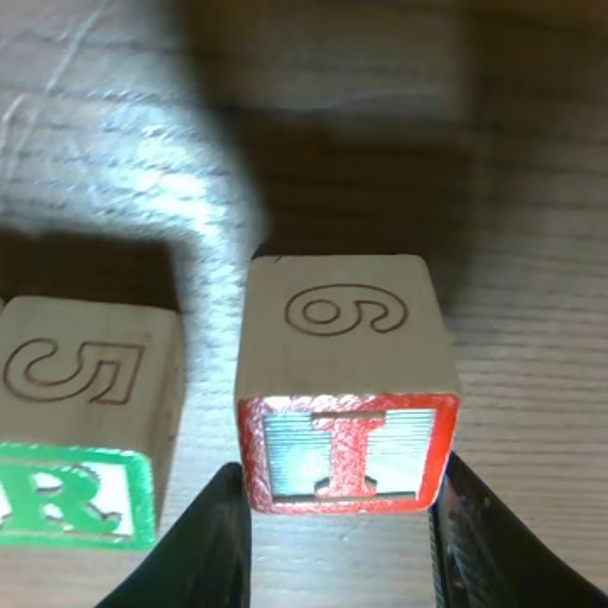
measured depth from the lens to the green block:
8cm
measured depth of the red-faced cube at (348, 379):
7cm
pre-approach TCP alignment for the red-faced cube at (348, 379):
right: 0cm, up: 3cm
